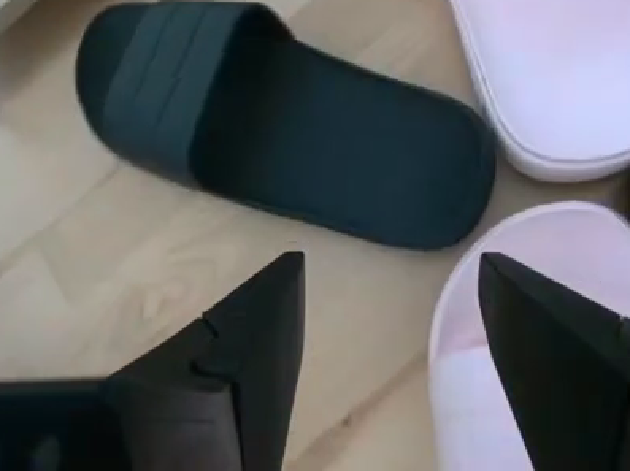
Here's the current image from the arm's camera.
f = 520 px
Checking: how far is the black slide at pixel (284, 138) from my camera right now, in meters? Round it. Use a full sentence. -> The black slide at pixel (284, 138) has a depth from the camera of 0.26 meters.
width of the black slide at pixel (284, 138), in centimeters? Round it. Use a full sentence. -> Width-wise, the black slide at pixel (284, 138) comes in at 9 centimeters.
